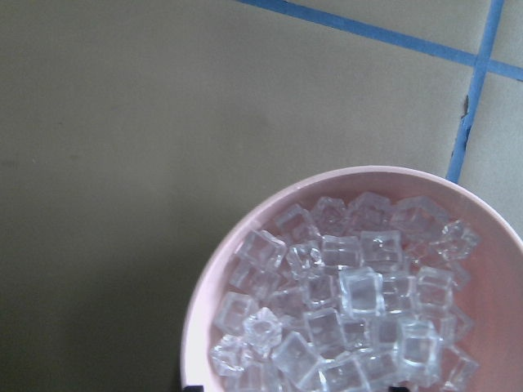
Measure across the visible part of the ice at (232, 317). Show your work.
Actual span ~ 2.6 cm
Edges: (225, 333), (244, 295)
Span in the image = sqrt((244 - 225)**2 + (333 - 295)**2) = 42 px
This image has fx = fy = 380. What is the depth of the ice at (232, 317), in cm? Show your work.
Distance = focal length * actual span / span in the image = 380 * 2.6 / 42 = 23.5 cm
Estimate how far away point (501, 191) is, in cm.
30.6
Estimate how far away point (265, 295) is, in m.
0.25
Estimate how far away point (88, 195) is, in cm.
29.0
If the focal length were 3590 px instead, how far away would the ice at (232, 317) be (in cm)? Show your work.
Distance = focal length * actual span / span in the image = 3590 * 2.6 / 42 = 222.2 cm
